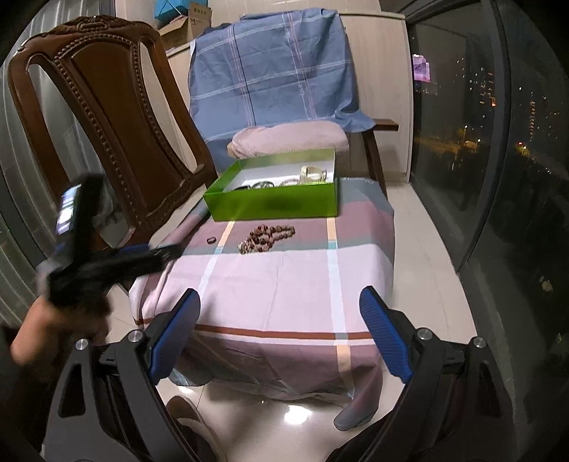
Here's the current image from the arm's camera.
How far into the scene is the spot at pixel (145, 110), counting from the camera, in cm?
From where the picture was taken, the spot at pixel (145, 110) is about 35.3 cm away.
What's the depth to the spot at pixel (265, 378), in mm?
From the viewpoint of this photo, the spot at pixel (265, 378) is 309 mm away.
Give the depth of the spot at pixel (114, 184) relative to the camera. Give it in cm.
Along the camera's viewing axis, the spot at pixel (114, 184) is 30.4 cm out.
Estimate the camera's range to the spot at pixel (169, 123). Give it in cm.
The distance between the lens and the spot at pixel (169, 123) is 126.4 cm.
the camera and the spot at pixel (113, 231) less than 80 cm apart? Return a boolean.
False
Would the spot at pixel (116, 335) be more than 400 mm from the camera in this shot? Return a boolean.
True
